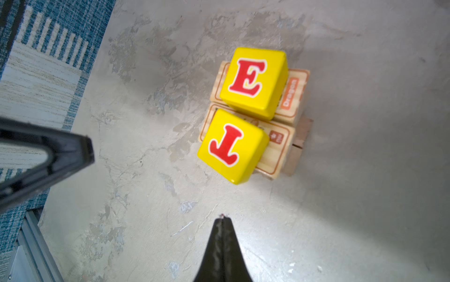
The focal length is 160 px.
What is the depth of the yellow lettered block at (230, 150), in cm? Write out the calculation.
Physical size: about 2.8 cm
Opposite edges: (219, 173), (245, 121)
Size in pixels = sqrt((245 - 219)^2 + (173 - 121)^2) = 58 px
Depth = focal length * physical size / size in pixels = 160 * 2.8 / 58 = 7.7 cm
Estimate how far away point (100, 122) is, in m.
0.313
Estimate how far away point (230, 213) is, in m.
0.172
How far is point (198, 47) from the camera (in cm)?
22.7
